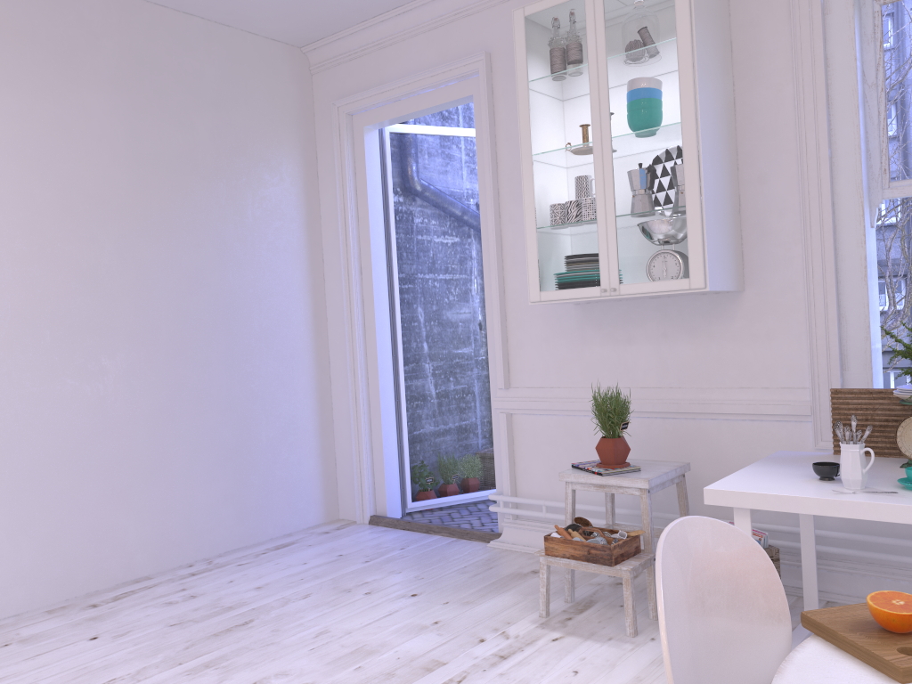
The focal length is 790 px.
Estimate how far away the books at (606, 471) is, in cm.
325.0
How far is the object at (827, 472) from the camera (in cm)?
241.9
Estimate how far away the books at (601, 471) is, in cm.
325.0
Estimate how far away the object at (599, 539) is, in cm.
302.4
